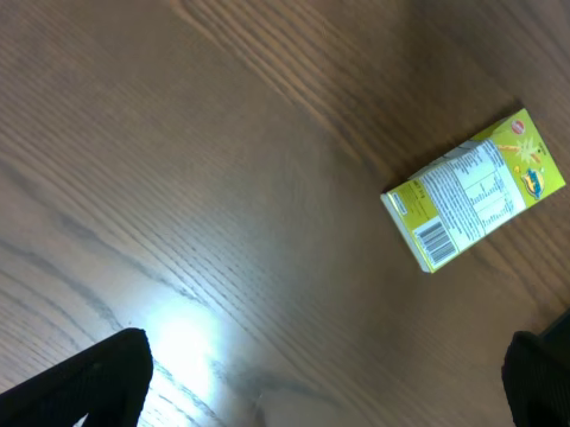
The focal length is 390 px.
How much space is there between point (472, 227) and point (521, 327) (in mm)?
126

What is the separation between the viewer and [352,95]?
13.42 inches

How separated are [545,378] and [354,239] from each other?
0.270 m

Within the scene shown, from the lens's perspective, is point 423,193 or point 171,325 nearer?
point 423,193

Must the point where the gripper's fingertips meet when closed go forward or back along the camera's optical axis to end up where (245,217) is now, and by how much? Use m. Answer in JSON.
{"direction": "forward", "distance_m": 0.246}

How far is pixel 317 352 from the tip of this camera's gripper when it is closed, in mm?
266

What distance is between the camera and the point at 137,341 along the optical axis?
9.4 centimetres

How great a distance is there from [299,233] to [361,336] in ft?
0.360

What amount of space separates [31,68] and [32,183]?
0.310 ft

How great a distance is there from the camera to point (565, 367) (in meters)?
0.068

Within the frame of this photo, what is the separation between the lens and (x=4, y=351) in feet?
1.118

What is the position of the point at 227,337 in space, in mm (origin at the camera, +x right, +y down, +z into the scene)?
(-49, 108, 343)

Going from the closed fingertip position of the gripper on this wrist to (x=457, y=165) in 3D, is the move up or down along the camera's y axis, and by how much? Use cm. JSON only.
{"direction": "up", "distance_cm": 7.4}

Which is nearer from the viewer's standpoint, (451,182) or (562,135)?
(451,182)

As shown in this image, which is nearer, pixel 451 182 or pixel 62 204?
pixel 451 182

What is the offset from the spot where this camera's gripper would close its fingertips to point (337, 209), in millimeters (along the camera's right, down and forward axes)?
(39, -38, 247)

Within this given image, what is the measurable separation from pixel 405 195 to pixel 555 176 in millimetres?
140

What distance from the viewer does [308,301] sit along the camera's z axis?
343 mm

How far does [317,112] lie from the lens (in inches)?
13.41

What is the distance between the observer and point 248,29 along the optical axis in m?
0.339

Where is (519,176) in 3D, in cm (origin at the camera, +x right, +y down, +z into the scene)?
(20.2, -3.2, 31.2)

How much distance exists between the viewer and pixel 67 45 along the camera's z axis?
337mm

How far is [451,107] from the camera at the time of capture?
13.47 inches

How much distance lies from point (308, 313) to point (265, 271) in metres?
0.054

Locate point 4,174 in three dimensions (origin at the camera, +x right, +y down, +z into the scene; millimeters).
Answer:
(-228, -32, 338)
